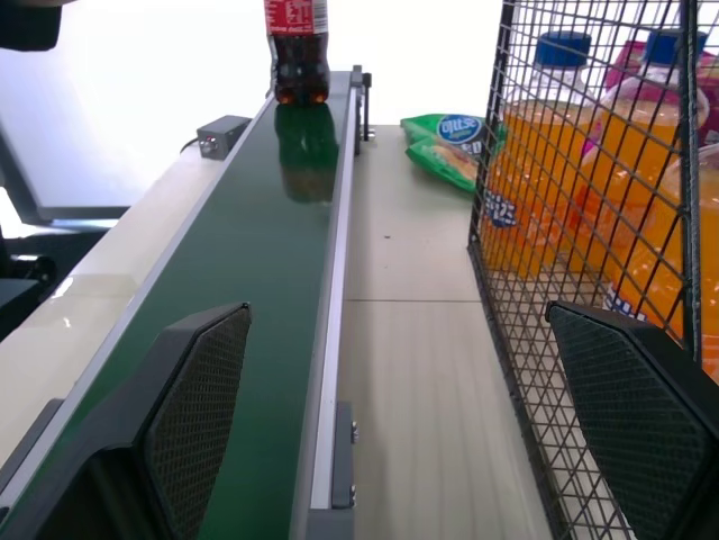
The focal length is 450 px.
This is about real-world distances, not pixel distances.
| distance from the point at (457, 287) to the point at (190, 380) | 10.5 inches. |
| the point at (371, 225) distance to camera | 15.4 inches. |
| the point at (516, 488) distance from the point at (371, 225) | 9.7 inches. |
